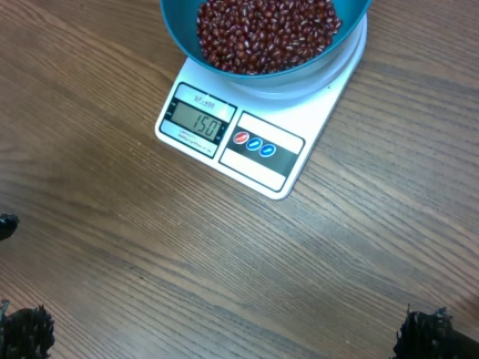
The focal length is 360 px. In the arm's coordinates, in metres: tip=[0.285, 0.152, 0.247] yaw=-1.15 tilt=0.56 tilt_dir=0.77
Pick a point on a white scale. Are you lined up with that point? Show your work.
White scale: pixel (244, 127)
Where the gripper would land: (284, 258)
Gap right in the image ≈ -0.035 m
Gap up in the image ≈ 0.124 m
Image right, in the arm's axes = (cos(yaw), sin(yaw)) = (cos(-1.15), sin(-1.15)) = (0.408, -0.913)
Image up, in the arm's axes = (-sin(yaw), cos(yaw)) = (0.913, 0.408)
Move = gap right * image right + gap up * image up = -0.035 * (0.408, -0.913) + 0.124 * (0.913, 0.408) = (0.099, 0.083) m
Target = tip + move = (0.285, 0.152) + (0.099, 0.083) = (0.384, 0.235) m
Distance to move = sqrt(0.099^2 + 0.083^2) = 0.129 m
Lined up (within 0.02 m)? 0.129 >= 0.02, so no
